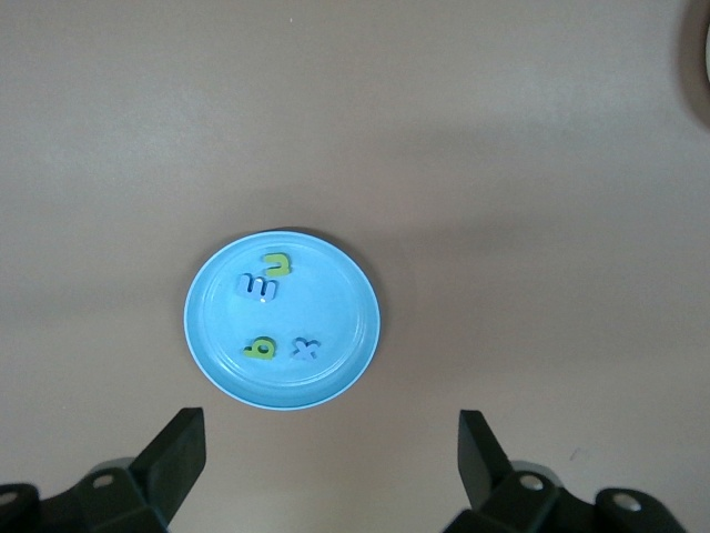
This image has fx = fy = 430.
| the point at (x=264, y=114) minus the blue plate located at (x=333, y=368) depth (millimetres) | -71 |
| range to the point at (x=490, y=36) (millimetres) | 405 |
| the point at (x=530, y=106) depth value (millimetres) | 426 |
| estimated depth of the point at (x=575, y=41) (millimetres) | 412 |
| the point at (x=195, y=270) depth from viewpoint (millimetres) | 447 |
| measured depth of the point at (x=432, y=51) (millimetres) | 405 |
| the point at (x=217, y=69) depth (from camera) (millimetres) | 395 |
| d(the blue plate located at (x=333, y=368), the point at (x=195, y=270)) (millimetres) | 182 |
